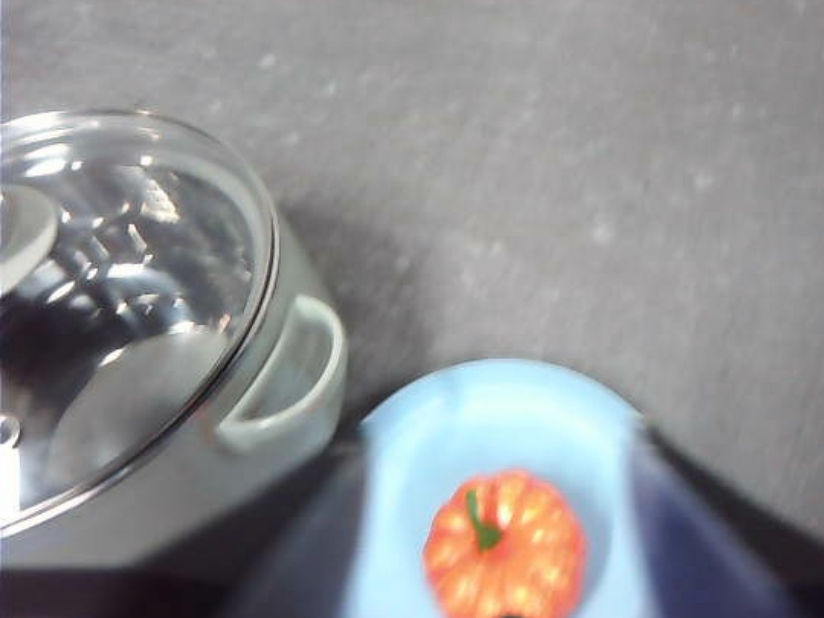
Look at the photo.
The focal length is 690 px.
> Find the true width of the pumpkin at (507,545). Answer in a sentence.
The pumpkin at (507,545) is approximately 2.9 in in width.
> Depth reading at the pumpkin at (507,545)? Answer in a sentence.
Looking through the camera, the pumpkin at (507,545) is about 12.4 in away.
